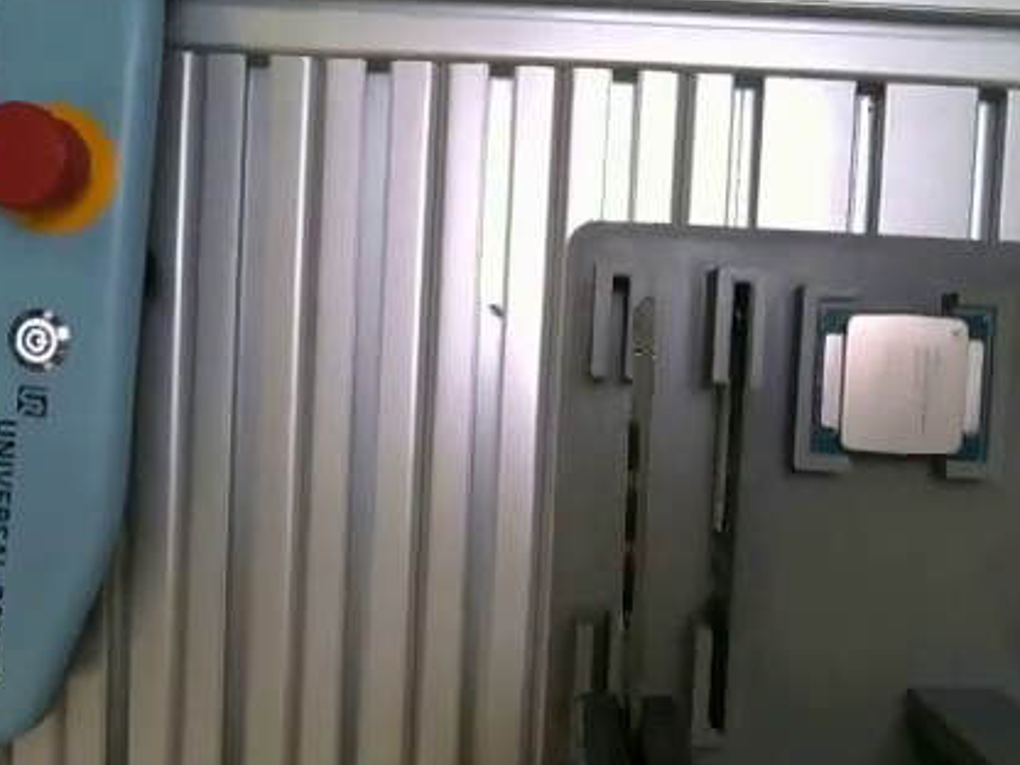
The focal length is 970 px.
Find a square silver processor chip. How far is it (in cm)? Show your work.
Location: (905, 364)
Edge pixels: (901, 454), (909, 315)
Apparent size = √((909 - 901)² + (454 - 315)²) = 139 px
Physical size ≈ 4.3 cm
Depth = focal length × physical size / apparent size = 970 × 4.3 / 139 = 30.0 cm
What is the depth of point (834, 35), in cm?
31.2
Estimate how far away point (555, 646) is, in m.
0.315
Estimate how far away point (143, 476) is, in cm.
32.1
